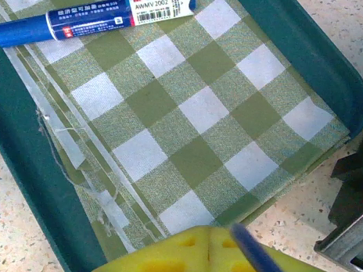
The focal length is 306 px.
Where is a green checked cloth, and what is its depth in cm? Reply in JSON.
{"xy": [189, 102], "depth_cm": 19.9}
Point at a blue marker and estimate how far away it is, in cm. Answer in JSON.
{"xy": [94, 17], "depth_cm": 19.2}
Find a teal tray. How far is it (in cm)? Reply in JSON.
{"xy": [299, 31], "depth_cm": 22.6}
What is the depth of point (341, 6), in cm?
24.4
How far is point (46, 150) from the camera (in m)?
0.180
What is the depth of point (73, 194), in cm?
17.4
